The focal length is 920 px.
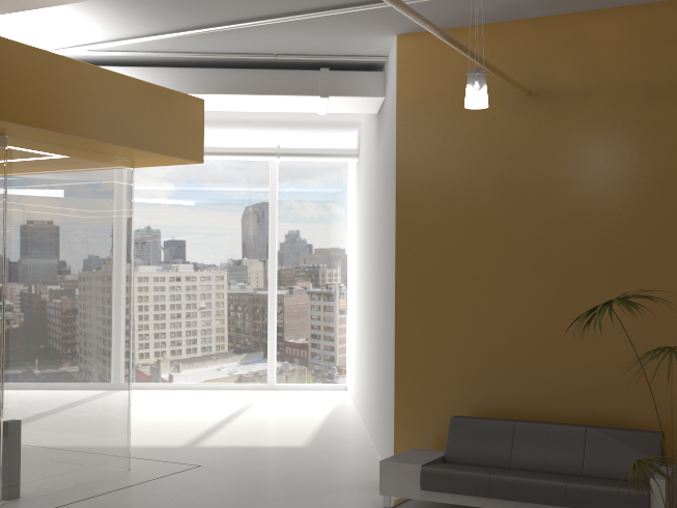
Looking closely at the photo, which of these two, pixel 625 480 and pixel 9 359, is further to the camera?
pixel 9 359

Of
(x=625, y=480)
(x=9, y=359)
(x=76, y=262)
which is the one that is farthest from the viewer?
(x=76, y=262)

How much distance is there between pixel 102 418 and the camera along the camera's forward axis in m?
9.27

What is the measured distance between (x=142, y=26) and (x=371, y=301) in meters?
4.72

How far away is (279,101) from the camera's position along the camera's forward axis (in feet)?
35.2

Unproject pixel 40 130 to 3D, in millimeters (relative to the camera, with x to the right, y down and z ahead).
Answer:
(-2564, -1067, 7925)

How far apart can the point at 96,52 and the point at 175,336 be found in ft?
26.3

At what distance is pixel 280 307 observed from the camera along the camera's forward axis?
17218 millimetres

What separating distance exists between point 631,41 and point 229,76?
4.41 m

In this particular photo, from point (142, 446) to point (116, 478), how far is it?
185 centimetres

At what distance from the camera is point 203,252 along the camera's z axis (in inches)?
677

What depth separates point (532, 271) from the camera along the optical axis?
8.60 meters

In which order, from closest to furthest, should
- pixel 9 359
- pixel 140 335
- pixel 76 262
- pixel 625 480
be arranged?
pixel 625 480 → pixel 9 359 → pixel 76 262 → pixel 140 335

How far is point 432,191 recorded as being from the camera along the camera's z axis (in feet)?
29.8

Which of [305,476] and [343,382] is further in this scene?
[343,382]

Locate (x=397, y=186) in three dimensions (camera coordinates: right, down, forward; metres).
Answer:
(0.59, -0.68, 9.25)

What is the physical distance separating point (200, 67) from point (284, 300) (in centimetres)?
748

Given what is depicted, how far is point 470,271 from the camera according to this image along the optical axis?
888cm

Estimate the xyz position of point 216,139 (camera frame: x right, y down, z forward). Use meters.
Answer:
(-2.14, -2.00, 16.08)

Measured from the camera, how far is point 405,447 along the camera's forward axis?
29.9ft

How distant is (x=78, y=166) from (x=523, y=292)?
14.7 ft

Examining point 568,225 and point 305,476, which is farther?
point 305,476

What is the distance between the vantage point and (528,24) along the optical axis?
8699 mm
